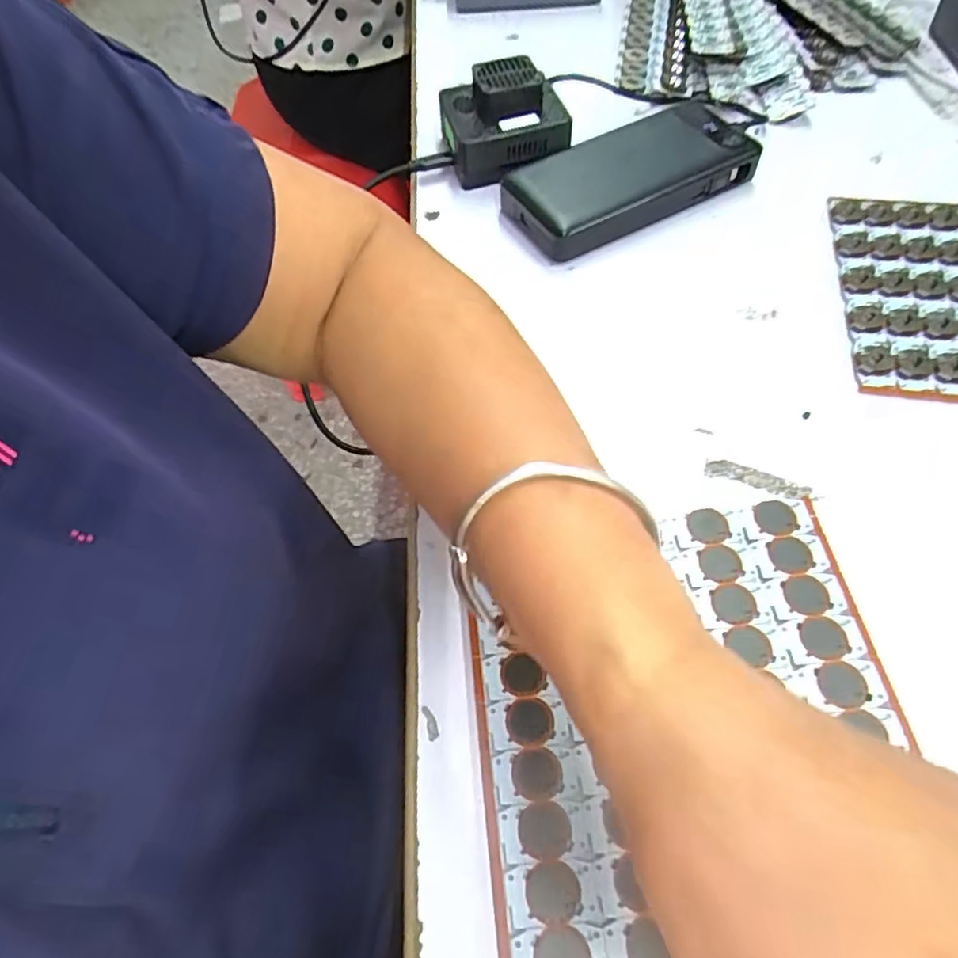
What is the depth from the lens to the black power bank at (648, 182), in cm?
39.9
